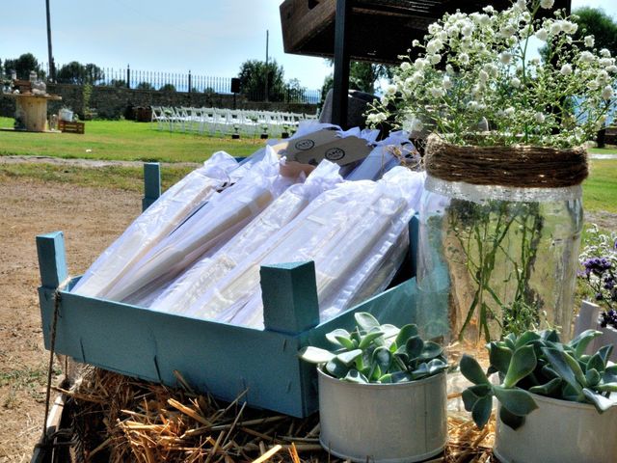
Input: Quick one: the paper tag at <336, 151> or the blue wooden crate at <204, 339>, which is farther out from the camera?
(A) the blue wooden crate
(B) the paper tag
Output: B
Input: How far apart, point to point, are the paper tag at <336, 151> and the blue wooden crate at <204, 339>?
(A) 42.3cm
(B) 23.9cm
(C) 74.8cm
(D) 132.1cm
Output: A
